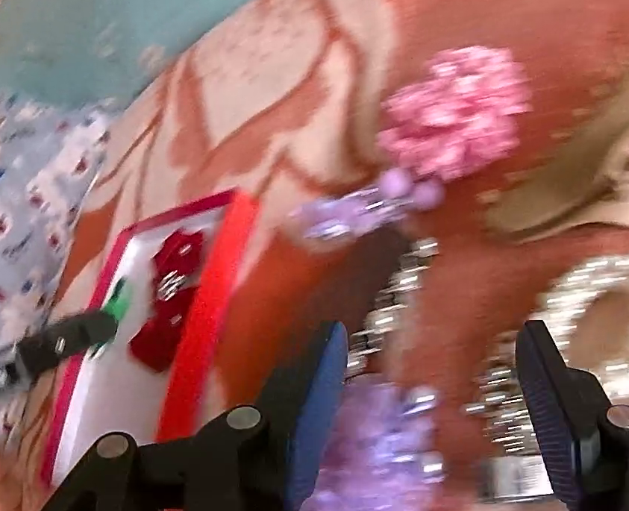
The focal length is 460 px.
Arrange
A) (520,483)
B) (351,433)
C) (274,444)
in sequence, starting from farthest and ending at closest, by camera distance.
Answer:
1. (351,433)
2. (520,483)
3. (274,444)

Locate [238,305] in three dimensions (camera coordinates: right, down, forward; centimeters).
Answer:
(-5.5, 3.6, 32.8)

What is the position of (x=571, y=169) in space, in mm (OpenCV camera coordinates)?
(103, -34, 164)

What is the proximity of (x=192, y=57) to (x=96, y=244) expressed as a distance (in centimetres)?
27.3

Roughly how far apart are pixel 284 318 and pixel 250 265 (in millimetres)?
63

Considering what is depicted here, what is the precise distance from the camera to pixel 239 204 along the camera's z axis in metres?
0.35

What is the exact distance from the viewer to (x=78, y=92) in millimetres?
674

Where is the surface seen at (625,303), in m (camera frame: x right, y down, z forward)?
(0.109, 0.020, 0.137)

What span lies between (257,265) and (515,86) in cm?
21.6

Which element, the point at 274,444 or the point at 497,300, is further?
the point at 497,300

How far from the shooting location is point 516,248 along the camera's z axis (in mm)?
196

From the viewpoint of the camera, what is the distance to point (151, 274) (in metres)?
0.43

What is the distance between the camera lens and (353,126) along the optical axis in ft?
1.17

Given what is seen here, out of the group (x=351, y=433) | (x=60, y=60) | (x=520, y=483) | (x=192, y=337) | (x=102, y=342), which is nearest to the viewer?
(x=520, y=483)

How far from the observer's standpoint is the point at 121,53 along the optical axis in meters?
0.58

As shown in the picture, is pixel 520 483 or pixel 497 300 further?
pixel 497 300

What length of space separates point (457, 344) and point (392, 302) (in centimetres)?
4.0

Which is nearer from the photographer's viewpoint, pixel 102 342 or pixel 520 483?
pixel 520 483

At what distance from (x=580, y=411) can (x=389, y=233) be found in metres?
0.19

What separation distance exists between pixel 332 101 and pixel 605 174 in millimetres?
270

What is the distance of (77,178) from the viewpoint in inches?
25.90

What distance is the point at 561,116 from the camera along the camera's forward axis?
0.21 m

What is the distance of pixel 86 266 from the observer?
577mm
